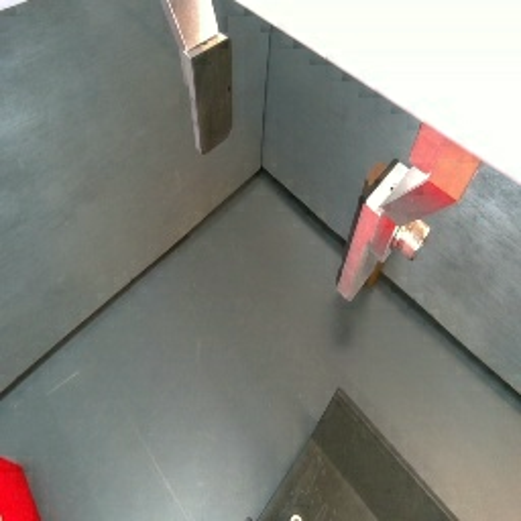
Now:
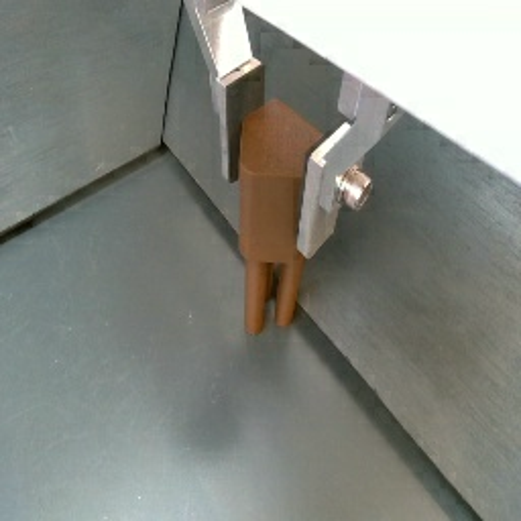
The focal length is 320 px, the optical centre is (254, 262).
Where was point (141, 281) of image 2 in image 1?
[275, 268]
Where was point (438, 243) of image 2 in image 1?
[466, 231]
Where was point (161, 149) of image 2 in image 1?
[258, 172]
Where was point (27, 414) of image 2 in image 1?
[235, 352]
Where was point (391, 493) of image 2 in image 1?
[445, 367]
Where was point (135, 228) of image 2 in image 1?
[259, 233]
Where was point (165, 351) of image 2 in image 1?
[304, 308]
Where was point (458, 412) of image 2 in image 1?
[480, 319]
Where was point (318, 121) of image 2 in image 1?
[387, 158]
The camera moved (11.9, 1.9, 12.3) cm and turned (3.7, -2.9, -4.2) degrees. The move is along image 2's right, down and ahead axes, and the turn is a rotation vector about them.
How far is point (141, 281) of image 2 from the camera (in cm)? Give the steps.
In image 1: (275, 268)
Lens distortion: small
With the camera's turn undone = (275, 268) rotated by (-3.7, 2.9, 4.2) degrees = (290, 291)
Shift in x = 290 − 141 = 149 px
Pixels from centre = 290 − 254 = 36 px
Depth = (focal length × move right − pixels from centre × move ahead) ÷ shift = (320 × 11.9 − 36 × 12.3) ÷ 149 = (3808 − 442.8) ÷ 149 = 3365.2 ÷ 149 = 22.6 cm
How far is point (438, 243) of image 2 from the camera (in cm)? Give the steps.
In image 1: (466, 231)
Lens distortion: small, but non-square pixels can throw off triangulation
Depth by eye ≈ 16.2 cm
